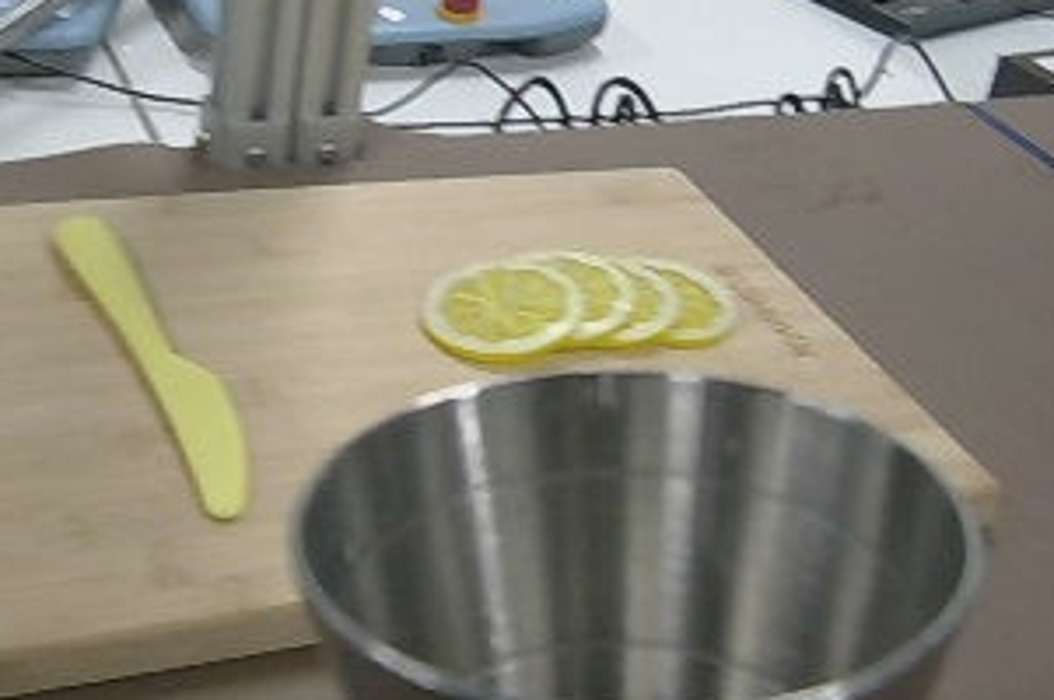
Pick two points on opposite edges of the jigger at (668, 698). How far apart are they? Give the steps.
Real span ≈ 4.0 cm
Edge pixels: (348, 698), (922, 698)
Span in pixels = 922 - 348 = 574 px
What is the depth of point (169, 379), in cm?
52.6
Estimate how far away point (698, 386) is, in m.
0.144
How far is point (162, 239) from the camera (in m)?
0.612
